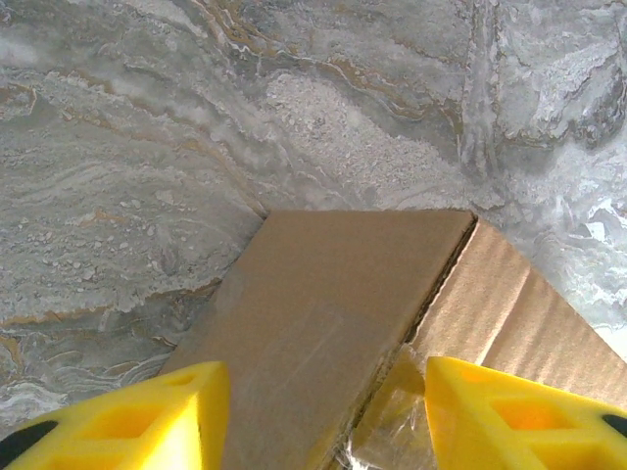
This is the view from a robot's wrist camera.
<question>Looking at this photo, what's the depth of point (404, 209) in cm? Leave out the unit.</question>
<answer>29.7</answer>
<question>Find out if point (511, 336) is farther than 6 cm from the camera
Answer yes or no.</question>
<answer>Yes.</answer>
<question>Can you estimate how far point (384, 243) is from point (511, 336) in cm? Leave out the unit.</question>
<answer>4.8</answer>
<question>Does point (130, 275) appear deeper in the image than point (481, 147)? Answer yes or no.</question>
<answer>No.</answer>
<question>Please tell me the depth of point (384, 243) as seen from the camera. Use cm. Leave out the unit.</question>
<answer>13.3</answer>
